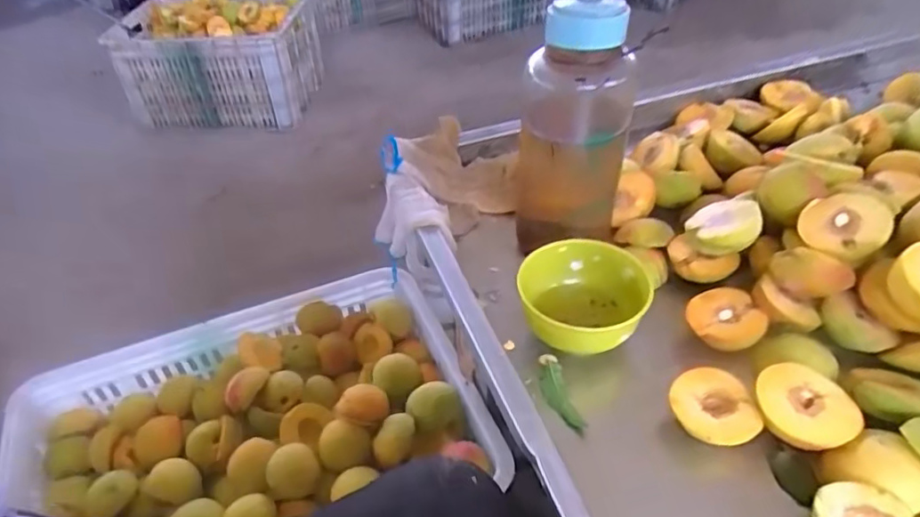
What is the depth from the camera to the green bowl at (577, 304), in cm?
54.3
